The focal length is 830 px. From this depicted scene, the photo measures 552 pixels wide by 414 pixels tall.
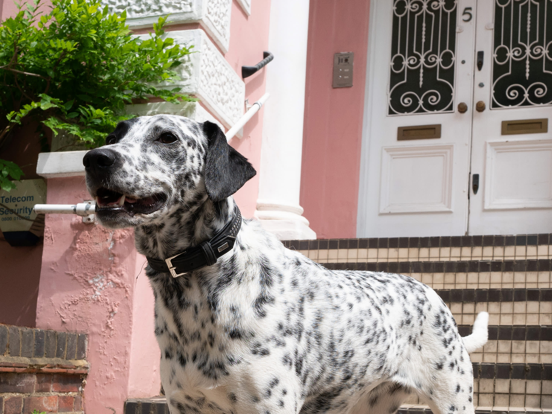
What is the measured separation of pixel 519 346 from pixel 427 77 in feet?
11.5

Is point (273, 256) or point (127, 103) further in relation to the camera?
point (127, 103)

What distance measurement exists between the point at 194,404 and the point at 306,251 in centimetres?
433

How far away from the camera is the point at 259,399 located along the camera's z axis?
175cm

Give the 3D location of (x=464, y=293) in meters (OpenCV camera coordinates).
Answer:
(1.20, 0.56, 5.43)

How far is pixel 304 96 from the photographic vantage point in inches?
284

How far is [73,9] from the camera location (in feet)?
14.3

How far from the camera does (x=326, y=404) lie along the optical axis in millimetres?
2039

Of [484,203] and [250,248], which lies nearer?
[250,248]

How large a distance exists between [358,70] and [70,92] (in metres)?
3.88

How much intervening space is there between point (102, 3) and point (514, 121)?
4080 mm

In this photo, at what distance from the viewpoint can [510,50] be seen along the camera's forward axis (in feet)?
25.4

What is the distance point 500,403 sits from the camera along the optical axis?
4.65 metres

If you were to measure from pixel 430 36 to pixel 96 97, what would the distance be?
14.0ft

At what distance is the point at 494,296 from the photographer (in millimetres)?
5405

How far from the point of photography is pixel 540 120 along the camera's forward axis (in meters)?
7.53

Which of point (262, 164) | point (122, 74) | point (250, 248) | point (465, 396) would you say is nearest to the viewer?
point (250, 248)

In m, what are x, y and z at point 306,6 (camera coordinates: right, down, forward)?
(0.21, -1.48, 6.29)

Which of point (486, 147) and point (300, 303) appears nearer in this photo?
point (300, 303)

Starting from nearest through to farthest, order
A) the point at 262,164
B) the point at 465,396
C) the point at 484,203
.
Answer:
the point at 465,396 → the point at 262,164 → the point at 484,203

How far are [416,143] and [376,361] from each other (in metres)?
5.72

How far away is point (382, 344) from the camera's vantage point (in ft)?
7.22

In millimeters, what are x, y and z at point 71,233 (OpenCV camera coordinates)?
(-1142, 146, 4562)
